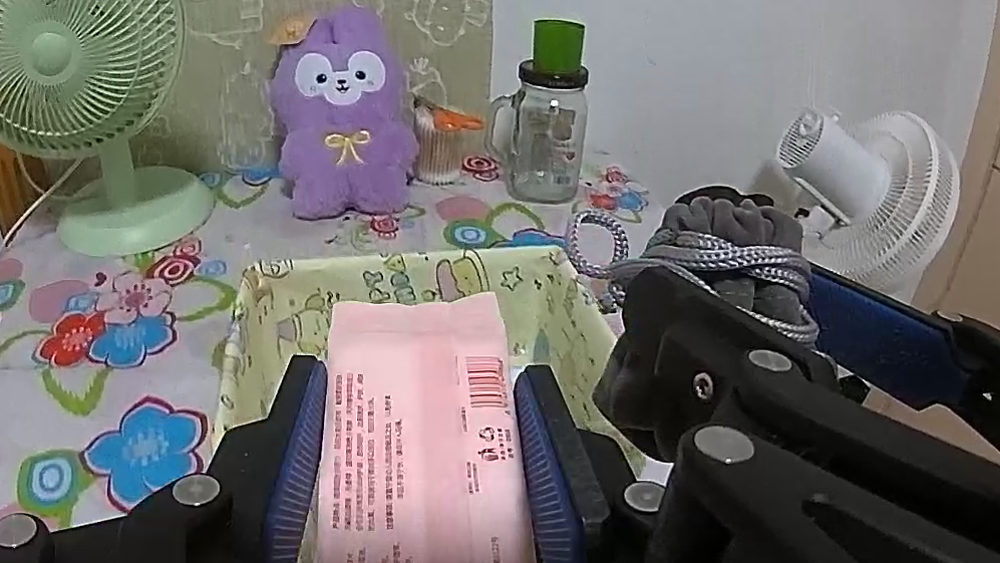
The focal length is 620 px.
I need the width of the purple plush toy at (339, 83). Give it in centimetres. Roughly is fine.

roughly 12 cm

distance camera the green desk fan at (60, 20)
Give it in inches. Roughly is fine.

roughly 16 in

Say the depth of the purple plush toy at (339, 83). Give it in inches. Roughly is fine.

roughly 24 in

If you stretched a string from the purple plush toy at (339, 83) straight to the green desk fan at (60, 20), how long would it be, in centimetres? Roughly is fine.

roughly 28 cm

